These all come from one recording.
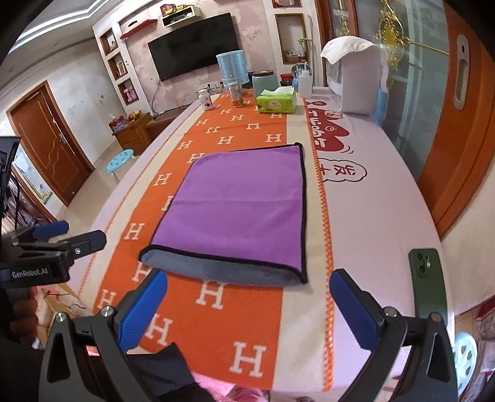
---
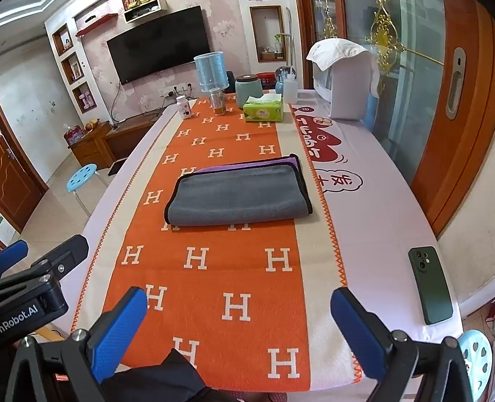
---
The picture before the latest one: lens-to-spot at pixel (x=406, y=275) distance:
216 millimeters
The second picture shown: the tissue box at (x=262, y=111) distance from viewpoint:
724 millimeters
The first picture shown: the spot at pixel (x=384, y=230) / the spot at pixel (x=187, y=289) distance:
355 millimeters
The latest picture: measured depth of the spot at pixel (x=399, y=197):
435 millimeters
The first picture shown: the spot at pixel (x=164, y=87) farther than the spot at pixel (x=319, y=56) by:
662 millimeters
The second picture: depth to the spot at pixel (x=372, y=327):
68 millimeters
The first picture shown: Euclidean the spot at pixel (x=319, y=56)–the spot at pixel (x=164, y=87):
1973 millimeters
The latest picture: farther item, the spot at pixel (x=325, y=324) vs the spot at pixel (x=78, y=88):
the spot at pixel (x=78, y=88)
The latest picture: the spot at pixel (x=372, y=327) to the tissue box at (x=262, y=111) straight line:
751 millimeters
